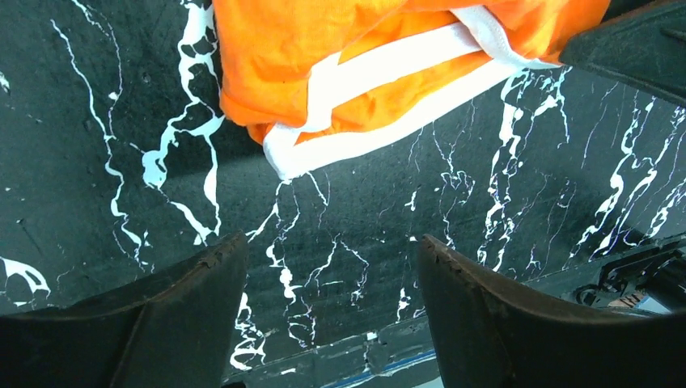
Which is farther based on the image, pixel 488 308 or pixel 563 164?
pixel 563 164

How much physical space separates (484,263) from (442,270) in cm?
22.8

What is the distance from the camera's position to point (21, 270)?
0.18m

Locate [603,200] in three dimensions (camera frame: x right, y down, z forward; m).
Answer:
(0.253, 0.003, 0.327)

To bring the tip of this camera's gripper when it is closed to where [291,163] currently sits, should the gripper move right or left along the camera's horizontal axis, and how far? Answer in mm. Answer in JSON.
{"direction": "left", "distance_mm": 21}

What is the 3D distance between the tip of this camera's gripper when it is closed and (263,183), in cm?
6.8

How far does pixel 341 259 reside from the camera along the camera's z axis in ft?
0.82

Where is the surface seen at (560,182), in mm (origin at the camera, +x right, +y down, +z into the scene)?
(186, -13, 289)

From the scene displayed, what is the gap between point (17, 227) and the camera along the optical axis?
16.6 centimetres

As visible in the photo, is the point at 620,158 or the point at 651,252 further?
the point at 651,252

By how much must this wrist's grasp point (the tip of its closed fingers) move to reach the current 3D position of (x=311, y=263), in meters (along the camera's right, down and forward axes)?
(-0.015, 0.028, 0.093)

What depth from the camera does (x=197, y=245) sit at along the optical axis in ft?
0.67

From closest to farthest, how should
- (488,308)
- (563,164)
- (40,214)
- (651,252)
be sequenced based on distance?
(488,308), (40,214), (563,164), (651,252)

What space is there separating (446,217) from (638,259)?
321mm

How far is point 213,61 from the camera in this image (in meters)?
0.16

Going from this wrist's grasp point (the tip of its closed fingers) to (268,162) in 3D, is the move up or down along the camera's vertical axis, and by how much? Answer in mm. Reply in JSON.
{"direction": "up", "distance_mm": 37}

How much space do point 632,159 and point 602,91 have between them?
10.0 centimetres

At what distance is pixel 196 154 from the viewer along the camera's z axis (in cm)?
17.7

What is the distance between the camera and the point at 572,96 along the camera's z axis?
9.59 inches

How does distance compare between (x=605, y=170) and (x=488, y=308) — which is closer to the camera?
(x=488, y=308)

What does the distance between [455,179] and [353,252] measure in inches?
3.50

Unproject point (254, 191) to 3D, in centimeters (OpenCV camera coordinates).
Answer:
(-4.7, -0.4, 19.9)

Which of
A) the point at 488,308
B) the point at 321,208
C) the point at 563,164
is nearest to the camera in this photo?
the point at 488,308

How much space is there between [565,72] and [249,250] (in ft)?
0.78

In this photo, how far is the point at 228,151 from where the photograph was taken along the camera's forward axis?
18.2 centimetres

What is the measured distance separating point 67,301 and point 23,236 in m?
0.05

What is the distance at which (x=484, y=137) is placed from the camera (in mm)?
235
